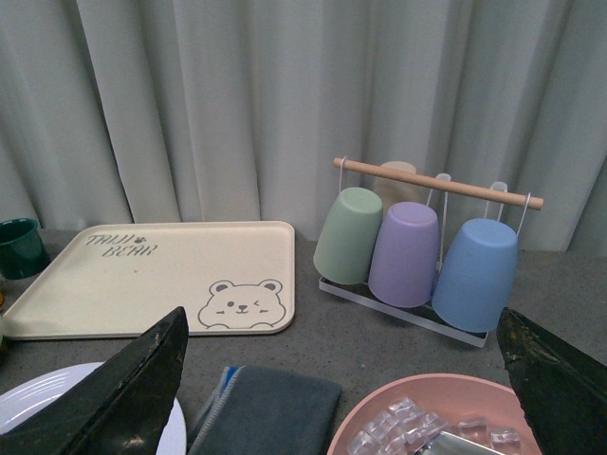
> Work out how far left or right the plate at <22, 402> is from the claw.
Left: 28.6 centimetres.
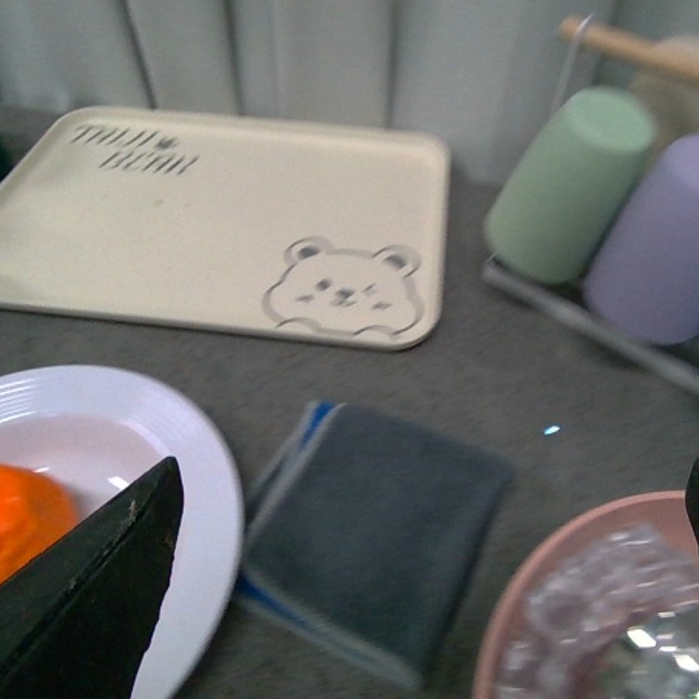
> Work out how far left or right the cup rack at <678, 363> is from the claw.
Right: 20.0 centimetres.
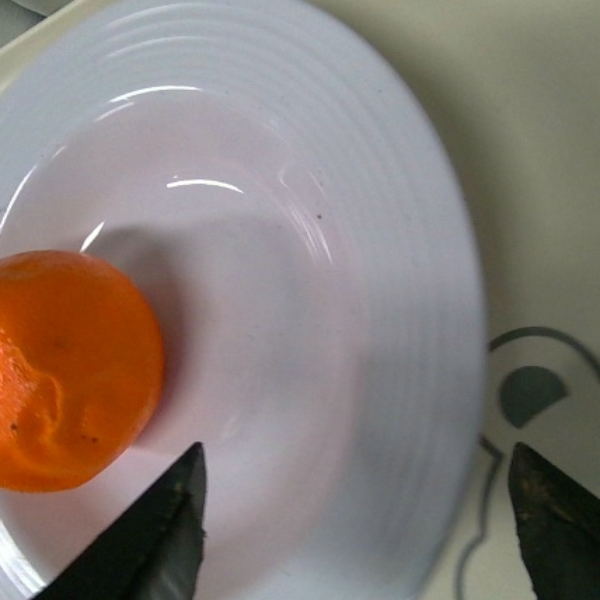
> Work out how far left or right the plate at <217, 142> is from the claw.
Left: 3.5 centimetres.
